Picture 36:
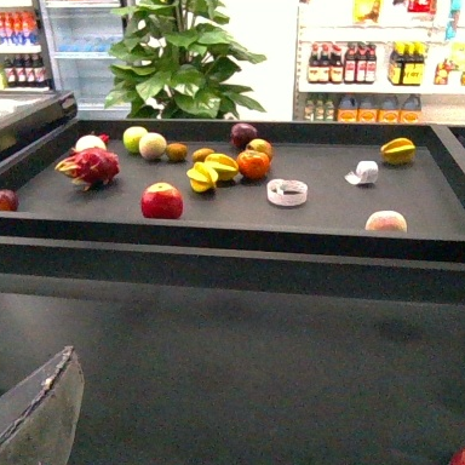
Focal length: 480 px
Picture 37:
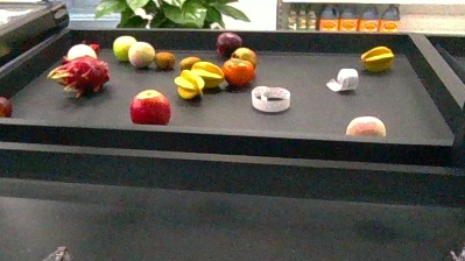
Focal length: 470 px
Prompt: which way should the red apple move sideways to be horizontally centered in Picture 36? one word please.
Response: right

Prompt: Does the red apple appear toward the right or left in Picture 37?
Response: left

